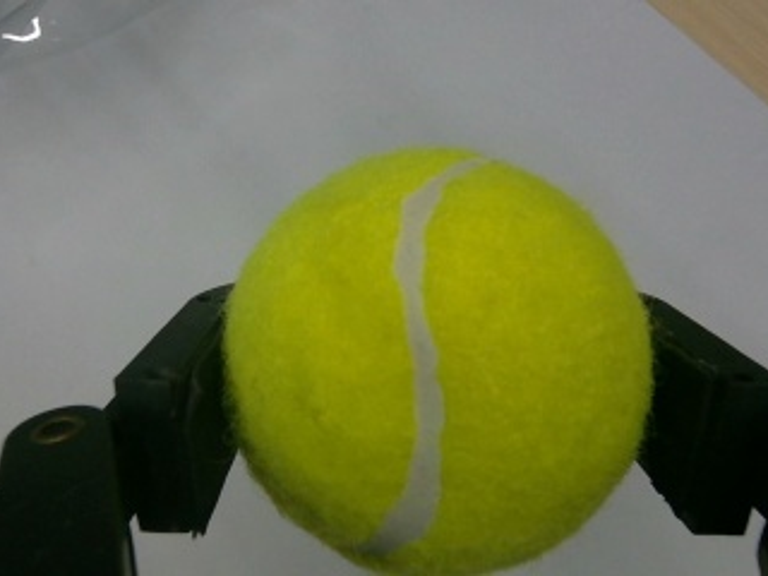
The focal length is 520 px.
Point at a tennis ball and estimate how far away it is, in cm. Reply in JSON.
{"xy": [438, 349], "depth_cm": 6.1}
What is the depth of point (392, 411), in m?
0.06
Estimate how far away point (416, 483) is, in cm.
6.2
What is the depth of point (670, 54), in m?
0.25
